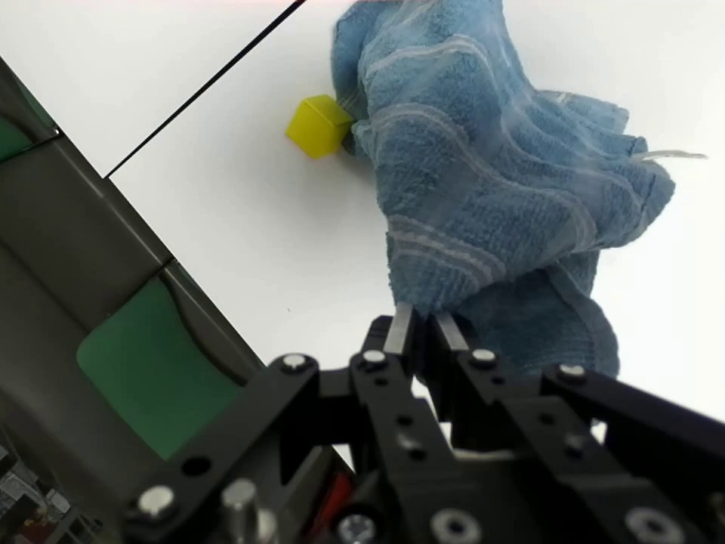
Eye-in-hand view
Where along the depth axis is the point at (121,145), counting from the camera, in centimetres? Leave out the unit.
73.1
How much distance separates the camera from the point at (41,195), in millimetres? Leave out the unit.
1277
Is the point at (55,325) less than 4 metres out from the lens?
Yes.
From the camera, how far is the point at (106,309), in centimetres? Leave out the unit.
147.3
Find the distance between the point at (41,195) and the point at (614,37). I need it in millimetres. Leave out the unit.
1319
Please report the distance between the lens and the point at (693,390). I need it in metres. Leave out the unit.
0.694
